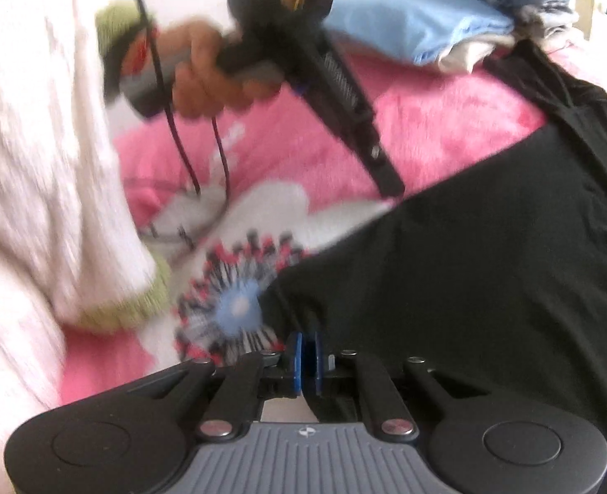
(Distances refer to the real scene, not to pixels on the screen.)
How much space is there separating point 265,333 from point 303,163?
0.146 meters

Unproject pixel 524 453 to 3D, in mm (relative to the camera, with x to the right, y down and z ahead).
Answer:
(44, 40, 39)

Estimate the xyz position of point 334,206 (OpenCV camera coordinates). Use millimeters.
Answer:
(23, -30, 229)

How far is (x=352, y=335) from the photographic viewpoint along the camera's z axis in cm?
17.5

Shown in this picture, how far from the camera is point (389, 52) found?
0.276 metres

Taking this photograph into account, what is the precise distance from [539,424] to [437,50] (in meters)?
0.341

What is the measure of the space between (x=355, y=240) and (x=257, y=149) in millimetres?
148

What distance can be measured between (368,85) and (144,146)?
0.285 metres

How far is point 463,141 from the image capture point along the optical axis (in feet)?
0.785

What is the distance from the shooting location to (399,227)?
8.00 inches

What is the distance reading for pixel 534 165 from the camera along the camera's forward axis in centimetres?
20.1

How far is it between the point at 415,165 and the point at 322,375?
0.198 metres

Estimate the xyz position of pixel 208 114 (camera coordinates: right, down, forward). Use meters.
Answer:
(-0.068, -0.095, 0.202)

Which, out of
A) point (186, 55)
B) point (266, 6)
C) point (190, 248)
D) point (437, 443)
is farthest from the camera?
point (190, 248)

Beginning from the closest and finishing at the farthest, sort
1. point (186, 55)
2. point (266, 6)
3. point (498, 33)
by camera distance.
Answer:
point (266, 6)
point (186, 55)
point (498, 33)

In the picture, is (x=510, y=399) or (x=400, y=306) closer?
(x=510, y=399)

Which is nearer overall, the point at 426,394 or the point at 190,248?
the point at 426,394

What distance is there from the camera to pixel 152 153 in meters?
0.334

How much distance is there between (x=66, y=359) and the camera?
210 mm

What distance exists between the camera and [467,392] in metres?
0.063

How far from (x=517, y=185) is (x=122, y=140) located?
485mm

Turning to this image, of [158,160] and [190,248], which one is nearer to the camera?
[190,248]

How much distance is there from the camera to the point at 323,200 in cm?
23.4
